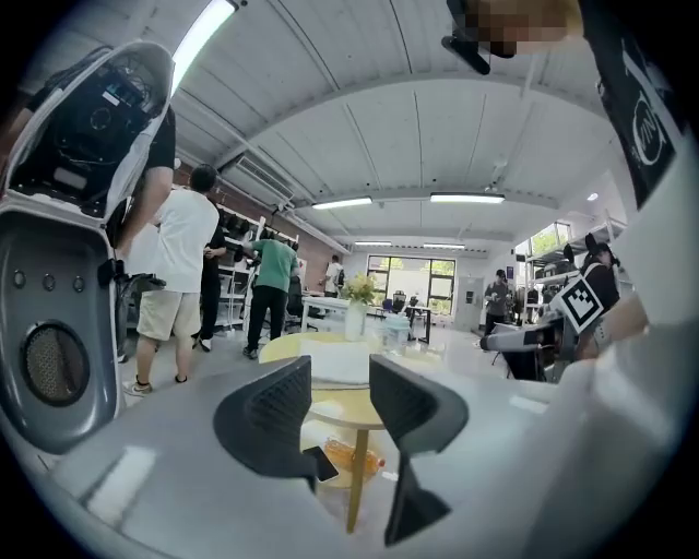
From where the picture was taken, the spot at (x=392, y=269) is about 5.9 m away.
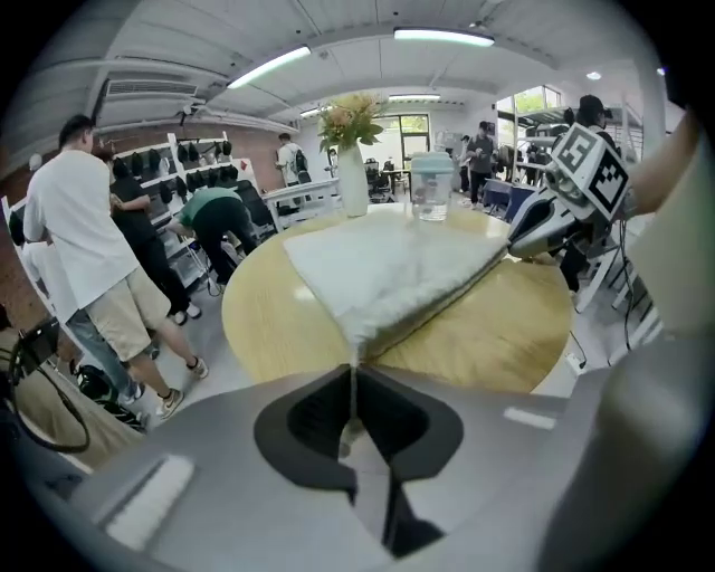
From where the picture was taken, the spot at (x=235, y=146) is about 2.7 m away.
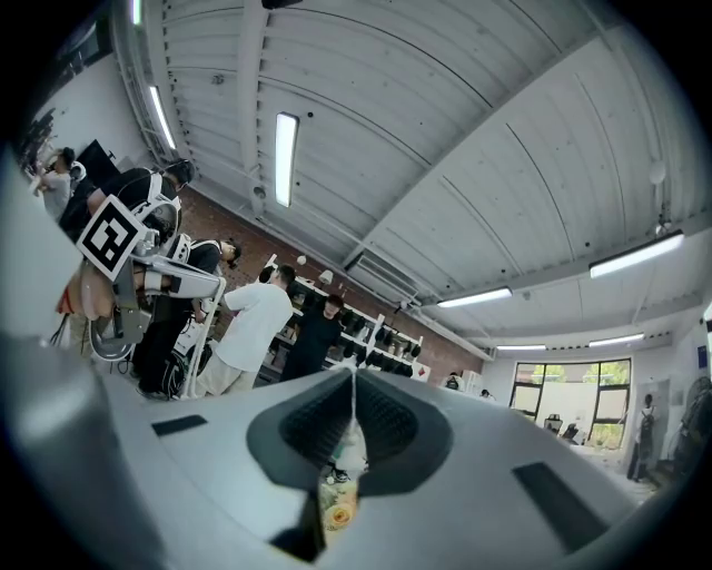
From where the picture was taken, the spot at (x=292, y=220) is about 3.1 m away.
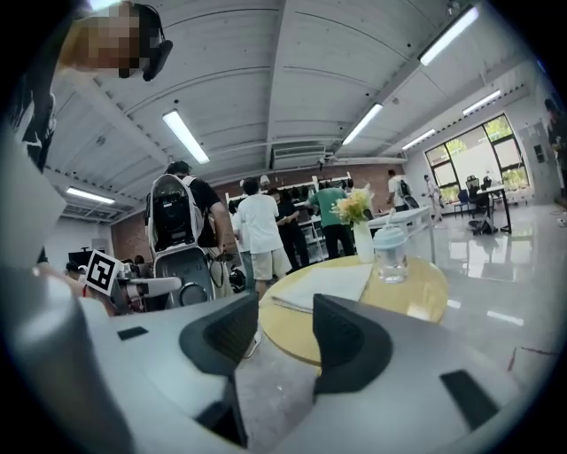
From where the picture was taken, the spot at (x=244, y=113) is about 1.8 m away.
